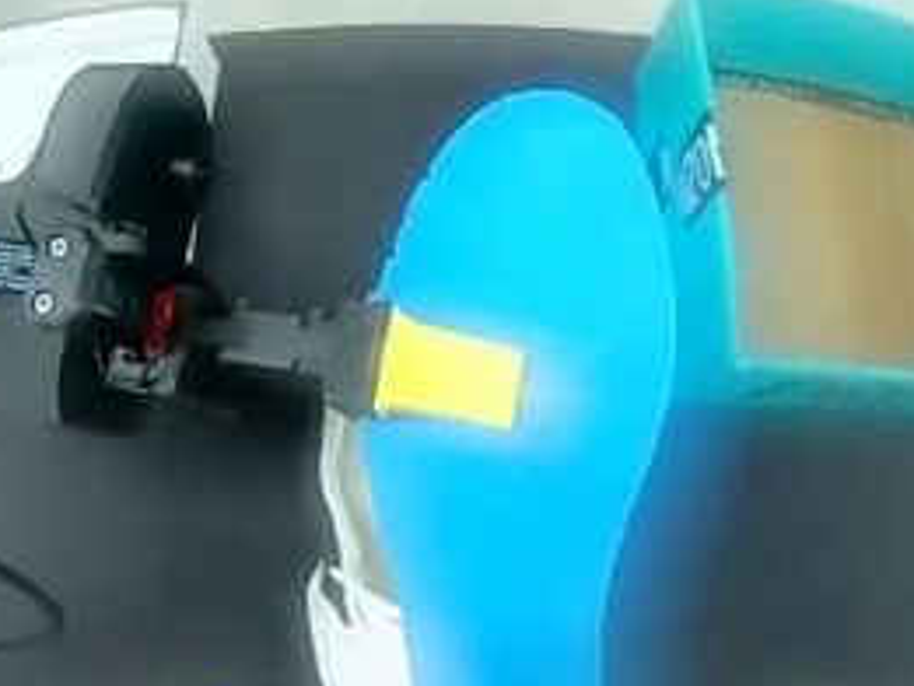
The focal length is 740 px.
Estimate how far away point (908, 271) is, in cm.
57.1
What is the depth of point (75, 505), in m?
0.515
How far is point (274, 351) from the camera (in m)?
0.181
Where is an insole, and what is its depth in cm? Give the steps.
Pixel: (530, 246)
Edges: (371, 476), (632, 506)
Apparent size = sqrt((632 - 371)^2 + (506 - 476)^2) = 263 px
Physical size ≈ 7.3 cm
Depth = focal length * physical size / apparent size = 740 * 7.3 / 263 = 20.5 cm
